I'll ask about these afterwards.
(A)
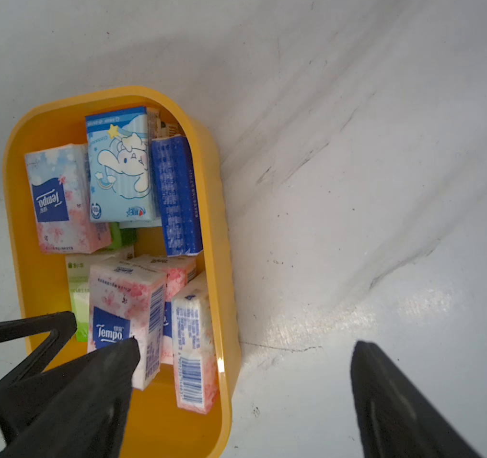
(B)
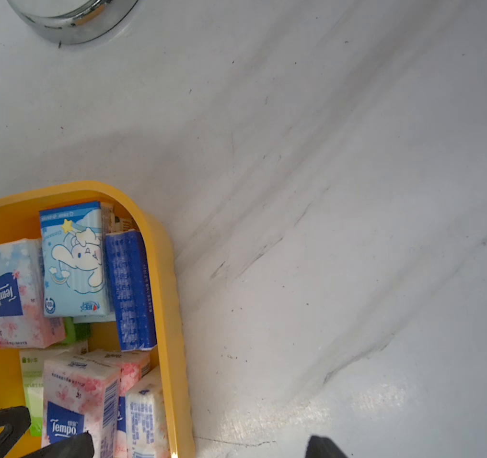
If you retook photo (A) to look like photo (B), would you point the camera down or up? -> up
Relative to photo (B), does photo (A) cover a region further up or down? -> down
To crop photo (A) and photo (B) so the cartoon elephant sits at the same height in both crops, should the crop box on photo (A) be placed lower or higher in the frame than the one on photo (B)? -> higher
